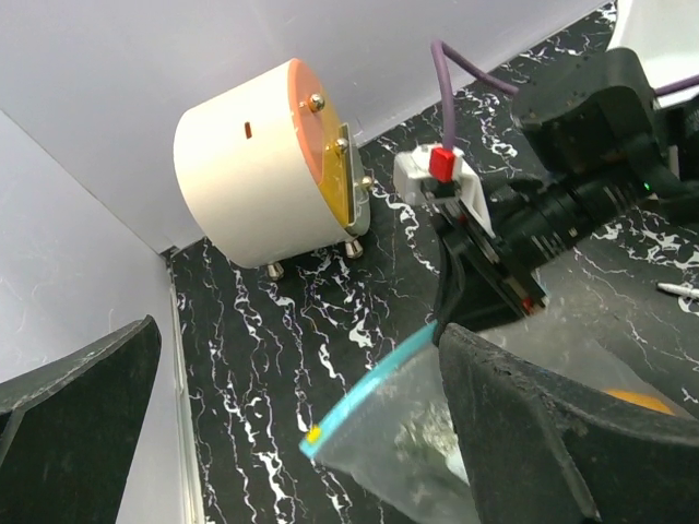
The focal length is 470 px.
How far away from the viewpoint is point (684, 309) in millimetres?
494

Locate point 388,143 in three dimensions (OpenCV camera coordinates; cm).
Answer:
(6.4, -20.0, 81.0)

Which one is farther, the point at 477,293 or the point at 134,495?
the point at 134,495

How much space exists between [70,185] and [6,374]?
1.212 ft

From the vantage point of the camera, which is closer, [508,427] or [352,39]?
[508,427]

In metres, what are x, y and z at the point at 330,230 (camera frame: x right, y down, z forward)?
(-0.025, -0.039, 0.595)

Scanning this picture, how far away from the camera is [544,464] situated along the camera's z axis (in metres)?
0.086

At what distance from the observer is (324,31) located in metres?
0.711

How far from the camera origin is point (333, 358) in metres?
0.599

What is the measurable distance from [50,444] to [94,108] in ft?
2.341

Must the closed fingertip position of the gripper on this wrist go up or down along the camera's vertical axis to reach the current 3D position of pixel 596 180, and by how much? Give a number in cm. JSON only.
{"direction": "up", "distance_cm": 7.4}

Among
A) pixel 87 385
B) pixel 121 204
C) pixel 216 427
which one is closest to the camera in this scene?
pixel 87 385

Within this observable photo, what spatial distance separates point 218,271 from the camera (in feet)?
2.540

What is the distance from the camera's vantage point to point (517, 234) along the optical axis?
0.355 meters

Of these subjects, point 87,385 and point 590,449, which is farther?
point 87,385

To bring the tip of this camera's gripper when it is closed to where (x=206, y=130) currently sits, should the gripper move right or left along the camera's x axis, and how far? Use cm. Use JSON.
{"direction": "left", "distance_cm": 15.4}

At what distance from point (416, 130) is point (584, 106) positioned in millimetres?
531

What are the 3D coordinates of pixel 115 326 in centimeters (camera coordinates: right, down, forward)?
(-32.5, 9.0, 62.4)

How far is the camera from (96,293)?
2.034 feet

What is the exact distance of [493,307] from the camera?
0.390 metres

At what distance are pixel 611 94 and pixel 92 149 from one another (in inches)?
27.30

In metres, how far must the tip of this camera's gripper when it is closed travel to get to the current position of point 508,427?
0.070

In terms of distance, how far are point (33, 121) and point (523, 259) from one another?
68.1cm

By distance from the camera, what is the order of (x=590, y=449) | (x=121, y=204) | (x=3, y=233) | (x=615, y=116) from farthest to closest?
(x=121, y=204)
(x=3, y=233)
(x=615, y=116)
(x=590, y=449)

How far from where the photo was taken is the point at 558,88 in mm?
306

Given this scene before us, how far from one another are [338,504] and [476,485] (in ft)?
1.400

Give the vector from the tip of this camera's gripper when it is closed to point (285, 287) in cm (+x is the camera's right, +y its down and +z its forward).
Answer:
(-7.9, 1.8, 55.1)
